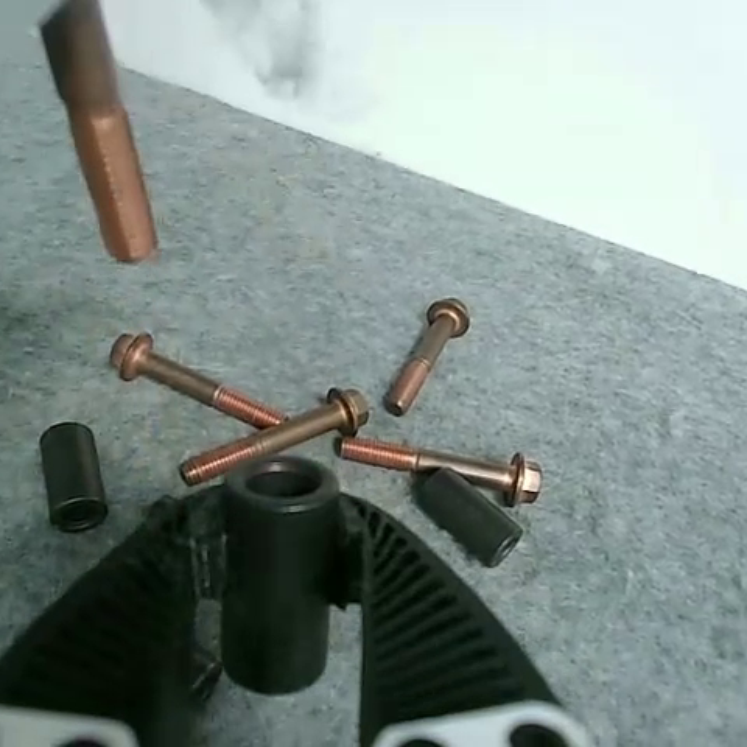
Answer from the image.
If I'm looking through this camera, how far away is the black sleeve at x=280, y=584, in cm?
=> That's 11.6 cm.
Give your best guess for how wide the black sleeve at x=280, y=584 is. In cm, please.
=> 2.1 cm wide.
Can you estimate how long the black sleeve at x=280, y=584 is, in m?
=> It measures roughly 0.041 m.
